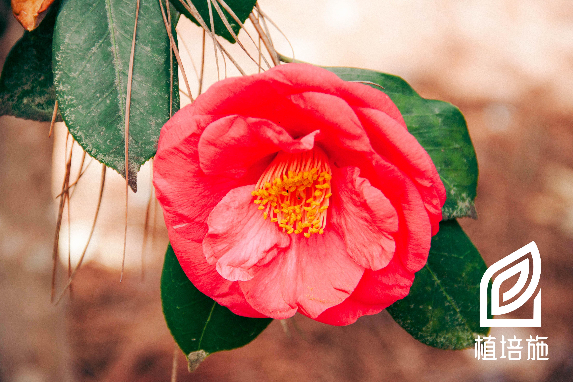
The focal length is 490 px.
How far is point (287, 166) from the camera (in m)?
0.165
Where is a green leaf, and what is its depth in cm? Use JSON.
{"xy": [432, 137], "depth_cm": 18.7}
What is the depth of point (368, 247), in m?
0.150
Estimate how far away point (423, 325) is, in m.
0.191
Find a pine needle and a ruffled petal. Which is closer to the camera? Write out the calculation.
Pine needle: pixel (60, 219), depth: about 17.9 cm
Ruffled petal: pixel (303, 277), depth: about 15.7 cm
Depths: 15.7 < 17.9
Closer to the camera: ruffled petal
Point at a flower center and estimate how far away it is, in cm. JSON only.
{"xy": [295, 192], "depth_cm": 17.3}
